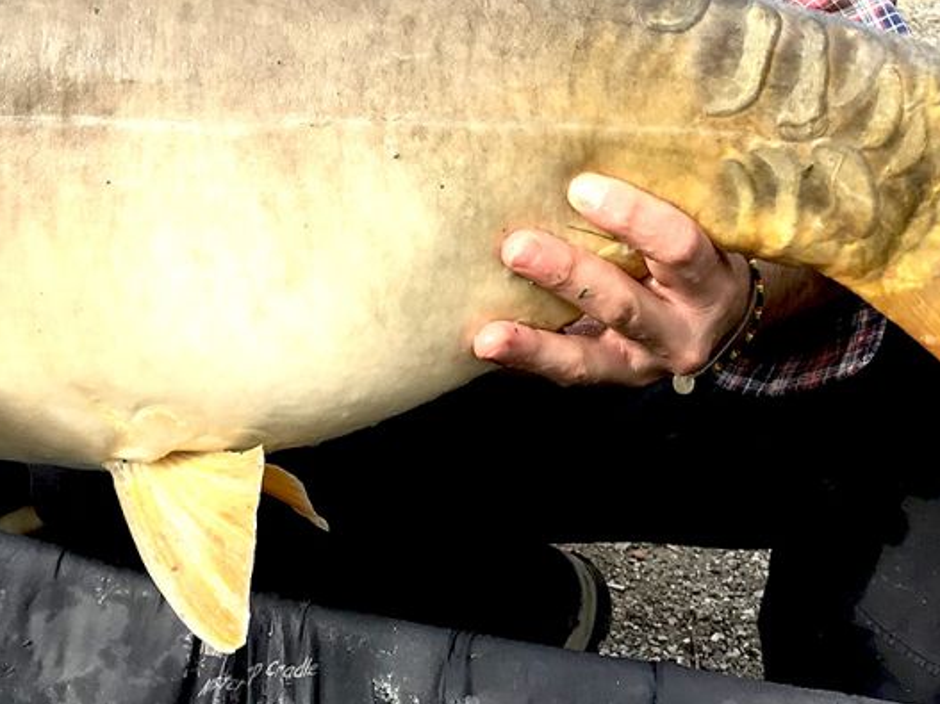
the beaded bracelet located at x=732, y=341 longest dimension: 6.5 centimetres
the beaded bracelet located at x=732, y=341 observed depth: 95.4 centimetres
